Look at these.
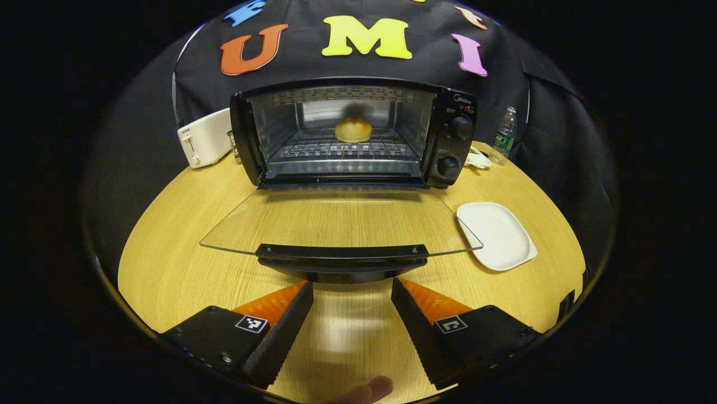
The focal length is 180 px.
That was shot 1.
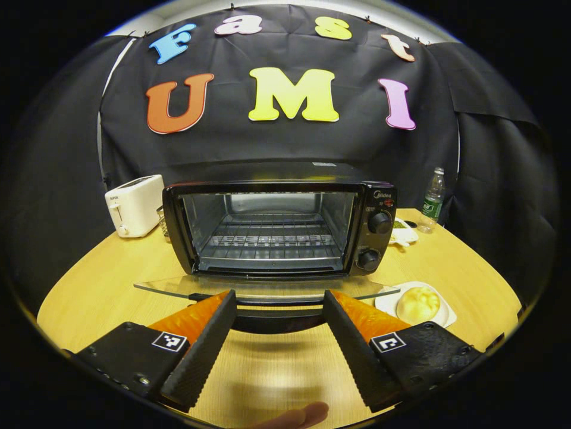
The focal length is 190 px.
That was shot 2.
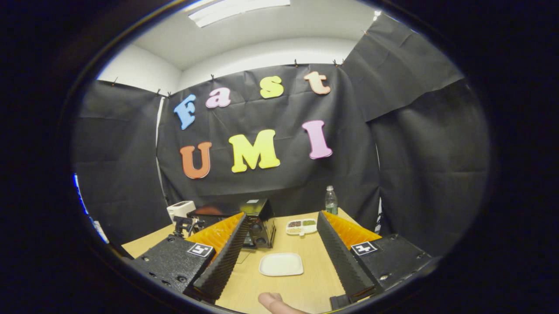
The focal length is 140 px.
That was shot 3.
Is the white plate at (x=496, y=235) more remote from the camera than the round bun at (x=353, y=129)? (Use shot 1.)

No

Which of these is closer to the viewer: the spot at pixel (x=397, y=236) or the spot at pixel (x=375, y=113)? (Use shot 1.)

The spot at pixel (x=397, y=236) is in front.

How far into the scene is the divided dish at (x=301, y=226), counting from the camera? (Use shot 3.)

Around 621 millimetres.

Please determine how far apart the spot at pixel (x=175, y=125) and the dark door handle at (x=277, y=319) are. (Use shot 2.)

Estimated: 744 millimetres.

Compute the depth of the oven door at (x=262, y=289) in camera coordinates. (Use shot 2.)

I'd estimate 275 millimetres.

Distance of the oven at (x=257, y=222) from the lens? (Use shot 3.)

Depth: 450 millimetres.

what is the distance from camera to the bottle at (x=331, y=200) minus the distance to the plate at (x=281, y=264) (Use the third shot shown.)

Depth difference is 247 millimetres.

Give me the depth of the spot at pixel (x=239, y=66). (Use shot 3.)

Somewhere near 1080 millimetres.

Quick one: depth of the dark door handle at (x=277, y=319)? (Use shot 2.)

Estimated at 126 millimetres.

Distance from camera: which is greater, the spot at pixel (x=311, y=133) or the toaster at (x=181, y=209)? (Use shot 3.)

The more distant is the spot at pixel (x=311, y=133).

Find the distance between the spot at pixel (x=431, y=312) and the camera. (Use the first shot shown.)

Depth: 84 millimetres.

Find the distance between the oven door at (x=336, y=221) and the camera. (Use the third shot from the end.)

Around 226 millimetres.

